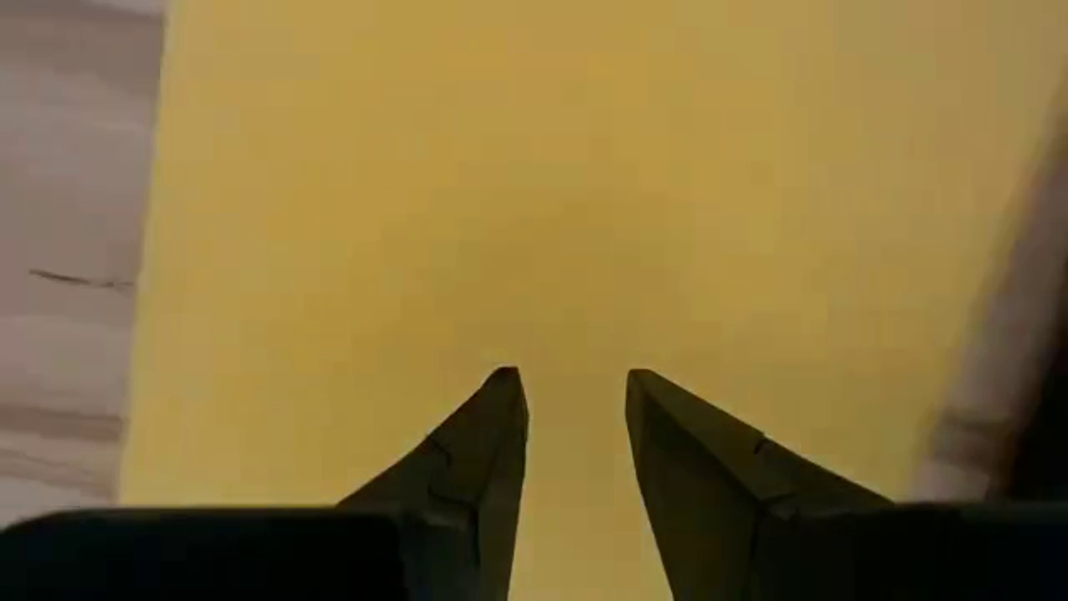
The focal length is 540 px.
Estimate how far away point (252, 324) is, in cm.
16.3
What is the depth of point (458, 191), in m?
0.155
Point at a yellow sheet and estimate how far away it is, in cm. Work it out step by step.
Position in the image: (551, 184)
Opposite edges: (139, 300), (982, 300)
Apparent size = 982 - 139 = 843 px
Actual size ~ 25.8 cm
Depth = focal length * actual size / apparent size = 540 * 25.8 / 843 = 16.5 cm
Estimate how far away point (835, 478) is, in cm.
6.4
